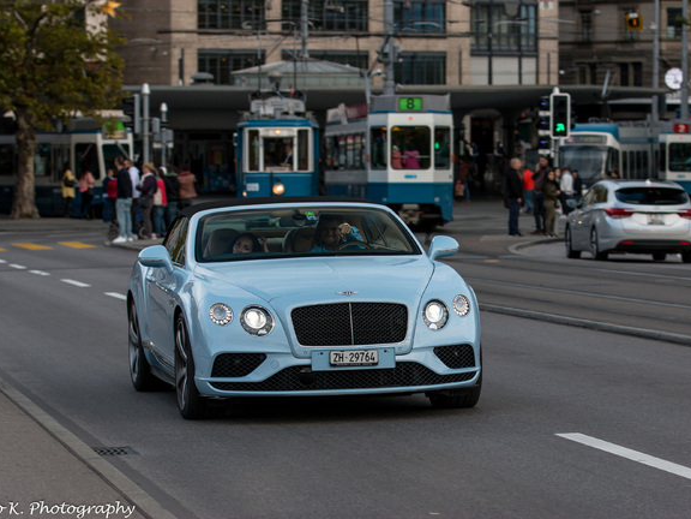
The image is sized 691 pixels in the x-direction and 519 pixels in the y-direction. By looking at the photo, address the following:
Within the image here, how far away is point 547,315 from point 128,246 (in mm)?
17237

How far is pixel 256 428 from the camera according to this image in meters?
8.69

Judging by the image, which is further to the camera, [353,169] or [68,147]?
[68,147]

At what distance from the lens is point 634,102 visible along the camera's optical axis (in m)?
68.5

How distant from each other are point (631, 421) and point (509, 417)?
2.40 feet

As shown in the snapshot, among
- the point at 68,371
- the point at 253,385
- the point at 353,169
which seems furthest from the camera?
the point at 353,169

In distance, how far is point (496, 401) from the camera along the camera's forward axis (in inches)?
380

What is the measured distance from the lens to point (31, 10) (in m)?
45.4

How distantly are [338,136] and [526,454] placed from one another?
32.8 metres

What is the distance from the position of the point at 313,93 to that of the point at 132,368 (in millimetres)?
55082

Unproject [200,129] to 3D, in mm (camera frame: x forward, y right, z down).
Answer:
(74236, -7270, -6546)

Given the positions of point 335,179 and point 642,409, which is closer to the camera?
point 642,409

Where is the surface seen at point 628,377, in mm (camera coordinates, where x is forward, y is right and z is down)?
(10963, 2102, 879)

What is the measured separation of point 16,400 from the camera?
32.3ft

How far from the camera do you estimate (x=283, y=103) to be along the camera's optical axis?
39605 mm

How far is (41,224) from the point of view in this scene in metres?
44.6

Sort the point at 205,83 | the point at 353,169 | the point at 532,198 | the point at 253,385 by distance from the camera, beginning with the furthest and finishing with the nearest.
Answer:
the point at 205,83 > the point at 532,198 > the point at 353,169 > the point at 253,385

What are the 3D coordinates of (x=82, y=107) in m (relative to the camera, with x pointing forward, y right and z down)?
(46.49, -8.29, -4.78)

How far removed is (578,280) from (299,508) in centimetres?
1544

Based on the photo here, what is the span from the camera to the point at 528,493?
263 inches

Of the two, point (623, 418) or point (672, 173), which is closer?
point (623, 418)

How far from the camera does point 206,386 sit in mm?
8685

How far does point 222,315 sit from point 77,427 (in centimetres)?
115
